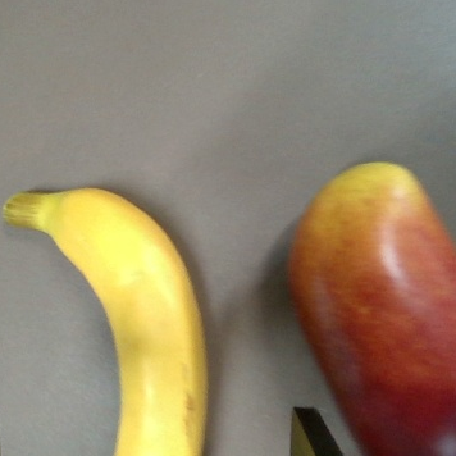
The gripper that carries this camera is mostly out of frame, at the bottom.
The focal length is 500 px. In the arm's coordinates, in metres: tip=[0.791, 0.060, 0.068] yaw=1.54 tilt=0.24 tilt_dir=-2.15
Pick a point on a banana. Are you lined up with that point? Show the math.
Banana: at (146, 343)
Spot straight below the gripper: (166, 406)
Gap right in the image ≈ -0.008 m
Gap up in the image ≈ 0.025 m
Image right, in the arm's axes = (cos(yaw), sin(yaw)) = (cos(1.54), sin(1.54)) = (0.031, 1.000)
Image up, in the arm's axes = (-sin(yaw), cos(yaw)) = (-1.000, 0.031)
Move = gap right × image right + gap up × image up = -0.008 × (0.031, 1.000) + 0.025 × (-1.000, 0.031) = (-0.025, -0.007) m
Goal = tip + move = (0.791, 0.060) + (-0.025, -0.007) = (0.766, 0.053) m
Distance to move = √((-0.025)² + (-0.007)²) = 0.026 m
Lined up (within 0.02 m)? 0.026 ≥ 0.02, so no
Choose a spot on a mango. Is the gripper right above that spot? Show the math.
Mango: at (401, 324)
Spot straight below the gripper: (166, 406)
Gap right in the image ≈ 0.083 m
Gap up in the image ≈ 0.035 m
Image right, in the arm's axes = (cos(yaw), sin(yaw)) = (cos(1.54), sin(1.54)) = (0.031, 1.000)
Image up, in the arm's axes = (-sin(yaw), cos(yaw)) = (-1.000, 0.031)
Move = gap right × image right + gap up × image up = 0.083 × (0.031, 1.000) + 0.035 × (-1.000, 0.031) = (-0.032, 0.084) m
Goal = tip + move = (0.791, 0.060) + (-0.032, 0.084) = (0.759, 0.144) m
Distance to move = √((-0.032)² + 0.084²) = 0.090 m
Lined up (within 0.02 m)? 0.090 ≥ 0.02, so no
